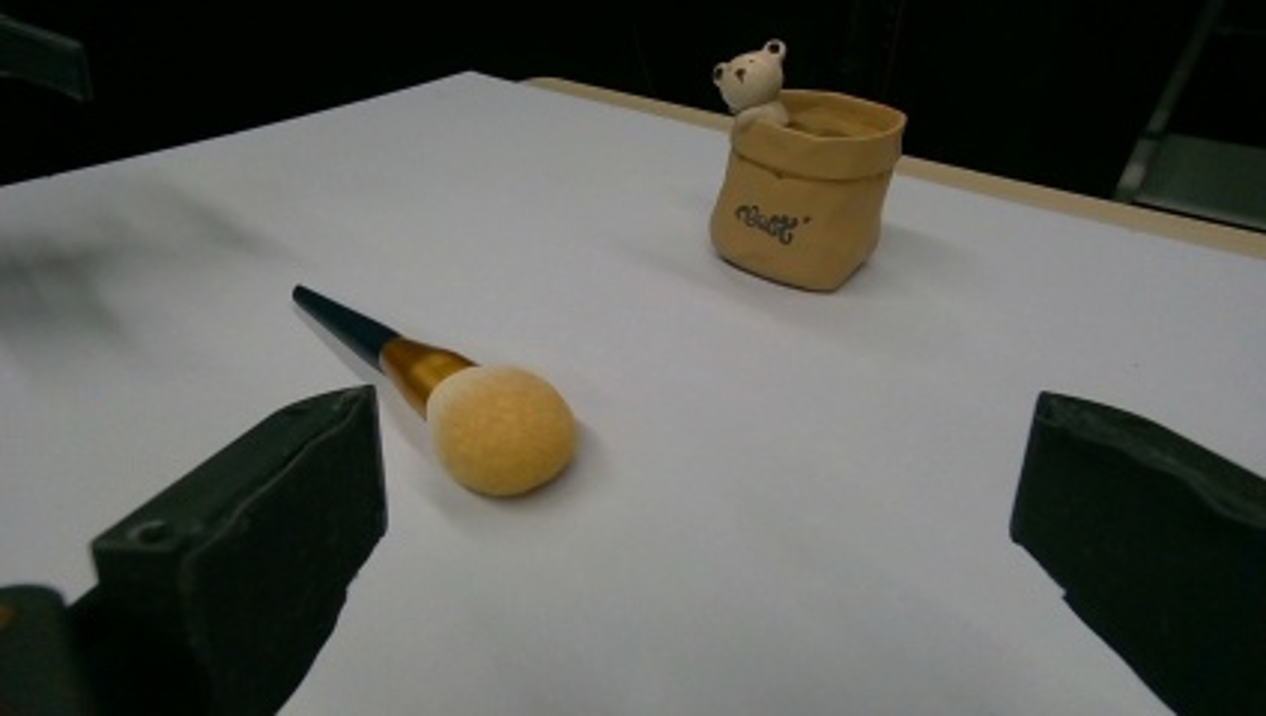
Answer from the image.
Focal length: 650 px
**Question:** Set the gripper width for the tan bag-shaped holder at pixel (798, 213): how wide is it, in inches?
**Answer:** 3.0 inches wide.

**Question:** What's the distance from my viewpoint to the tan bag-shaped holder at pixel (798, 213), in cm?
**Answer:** 29.6 centimeters or so.

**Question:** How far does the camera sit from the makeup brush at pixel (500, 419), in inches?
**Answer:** About 8.1 inches from the camera.

